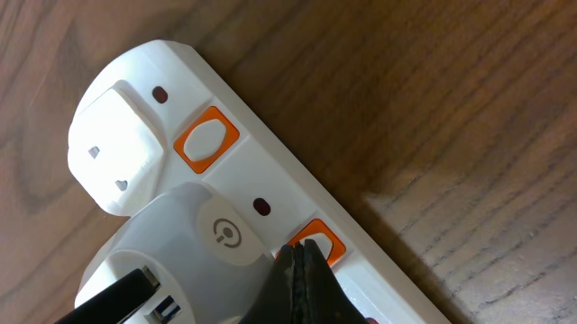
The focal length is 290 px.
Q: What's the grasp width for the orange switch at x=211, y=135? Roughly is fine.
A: Close to 2 cm.
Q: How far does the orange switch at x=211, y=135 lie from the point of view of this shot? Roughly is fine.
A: It's 10 cm away.
